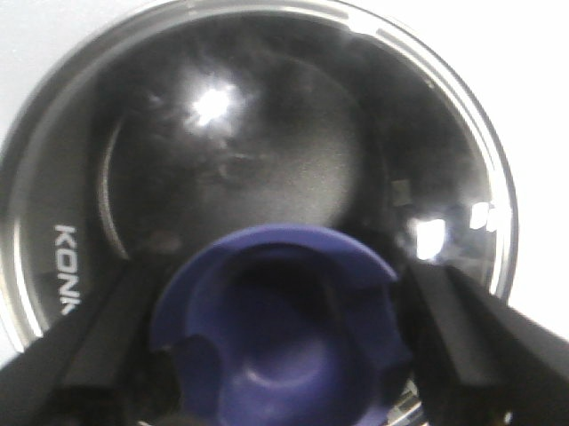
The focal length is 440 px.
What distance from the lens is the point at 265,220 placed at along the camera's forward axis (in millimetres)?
225

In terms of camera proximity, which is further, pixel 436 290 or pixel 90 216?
pixel 90 216

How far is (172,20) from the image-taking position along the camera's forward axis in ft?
0.571

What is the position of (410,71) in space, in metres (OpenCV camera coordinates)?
(0.058, -0.057, 0.204)

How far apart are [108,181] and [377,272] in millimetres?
155

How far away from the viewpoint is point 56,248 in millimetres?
179

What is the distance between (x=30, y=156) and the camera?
0.165 m

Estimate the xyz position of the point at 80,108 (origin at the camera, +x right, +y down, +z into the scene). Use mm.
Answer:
(-82, -35, 178)

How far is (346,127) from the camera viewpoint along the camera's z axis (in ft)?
0.719

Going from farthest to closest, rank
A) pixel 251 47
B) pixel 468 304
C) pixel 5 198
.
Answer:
pixel 251 47, pixel 5 198, pixel 468 304

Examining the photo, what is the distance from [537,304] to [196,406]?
0.241 m

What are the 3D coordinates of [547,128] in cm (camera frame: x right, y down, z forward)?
(13.7, -3.5, 23.1)

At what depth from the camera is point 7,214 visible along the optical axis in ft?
0.522

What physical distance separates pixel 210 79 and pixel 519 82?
6.07 inches

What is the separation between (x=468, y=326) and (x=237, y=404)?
0.053 meters

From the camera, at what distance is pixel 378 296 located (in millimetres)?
99

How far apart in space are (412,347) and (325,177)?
0.136 metres

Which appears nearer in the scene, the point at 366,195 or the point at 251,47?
the point at 251,47

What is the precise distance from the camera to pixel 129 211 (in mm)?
218

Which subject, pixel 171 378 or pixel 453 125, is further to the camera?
pixel 453 125

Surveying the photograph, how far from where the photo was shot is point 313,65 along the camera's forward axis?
20.5 cm

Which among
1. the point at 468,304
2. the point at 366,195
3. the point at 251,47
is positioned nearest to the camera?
the point at 468,304

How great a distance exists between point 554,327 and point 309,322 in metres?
0.235
